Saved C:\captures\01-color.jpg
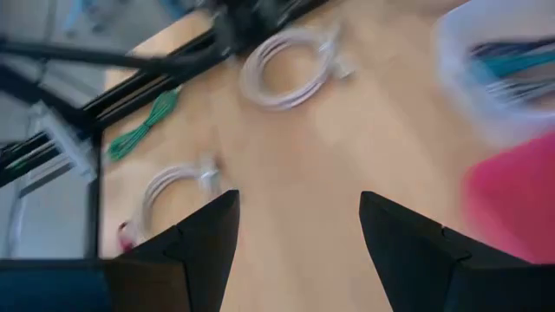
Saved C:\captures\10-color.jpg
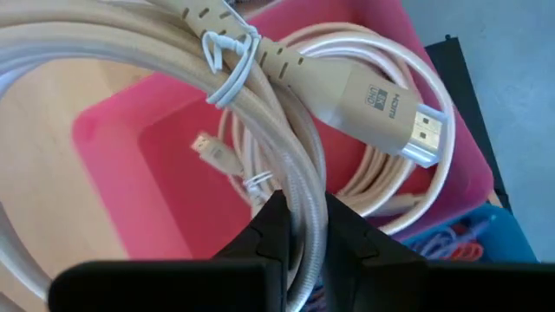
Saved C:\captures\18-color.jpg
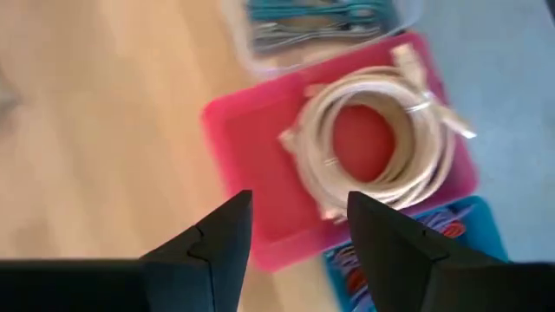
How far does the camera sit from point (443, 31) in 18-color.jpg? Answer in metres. 0.369 m
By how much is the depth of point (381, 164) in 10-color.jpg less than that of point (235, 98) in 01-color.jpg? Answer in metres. 0.230 m
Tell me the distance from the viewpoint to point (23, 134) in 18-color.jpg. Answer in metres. 0.344 m
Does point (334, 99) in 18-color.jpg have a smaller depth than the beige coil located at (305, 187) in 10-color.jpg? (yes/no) No
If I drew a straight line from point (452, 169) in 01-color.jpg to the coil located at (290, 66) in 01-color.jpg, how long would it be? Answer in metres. 0.264 m
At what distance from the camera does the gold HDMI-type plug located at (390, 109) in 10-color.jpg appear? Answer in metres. 0.087 m
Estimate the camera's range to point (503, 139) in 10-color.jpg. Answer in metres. 1.055 m
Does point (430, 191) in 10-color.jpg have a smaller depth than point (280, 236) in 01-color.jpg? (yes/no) Yes
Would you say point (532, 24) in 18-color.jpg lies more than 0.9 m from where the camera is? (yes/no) No
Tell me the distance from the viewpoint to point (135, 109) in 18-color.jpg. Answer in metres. 0.351 m
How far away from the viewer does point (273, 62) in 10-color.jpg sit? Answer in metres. 0.085 m
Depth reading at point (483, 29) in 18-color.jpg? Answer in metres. 0.371 m
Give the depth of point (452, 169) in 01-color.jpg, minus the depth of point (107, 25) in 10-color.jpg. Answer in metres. 0.219 m
